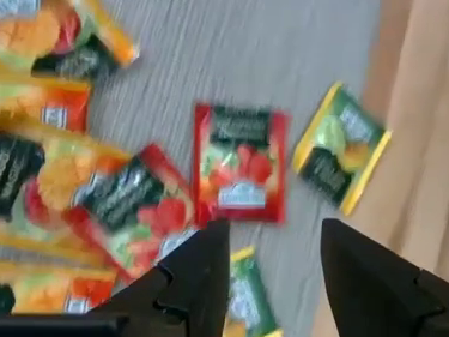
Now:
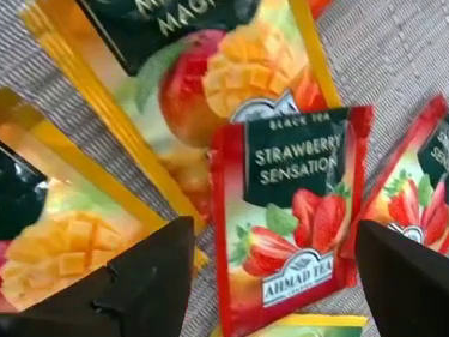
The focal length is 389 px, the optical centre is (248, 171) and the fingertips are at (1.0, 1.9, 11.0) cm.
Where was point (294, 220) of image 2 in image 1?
[147, 226]
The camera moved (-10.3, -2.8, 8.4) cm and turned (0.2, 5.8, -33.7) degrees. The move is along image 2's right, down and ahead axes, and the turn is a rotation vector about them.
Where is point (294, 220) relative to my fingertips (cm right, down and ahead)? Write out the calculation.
Match in image 1: (147, 226)
Lens distortion: small
Without the rotation = (147, 226) rotated by (-0.2, -5.8, 33.7) degrees = (91, 150)
Parallax in x = 91 − 294 = -203 px
Pixels from centre = 91 − 248 = -157 px
Depth = (focal length × move right − pixels from centre × move ahead) ÷ parallax = (389 × (-10.3) − (-157) × 8.4) ÷ (-203) = (-4006.7 − (-1318.8)) ÷ (-203) = -2687.9 ÷ (-203) = 13.2 cm
Right of the camera = (x − centre x) × depth ÷ focal length = (294 − 248) × 13.2 ÷ 389 = 1.6 cm
Down from the camera = (y − centre y) × depth ÷ focal length = (220 − 171) × 13.2 ÷ 389 = 1.7 cm
Offset = (right, down, depth) − fingertips = (1.6, 1.7, 13.2) − (1.0, 1.9, 11.0) = (0.6, -0.2, 2.2) cm
Between the fingers? no
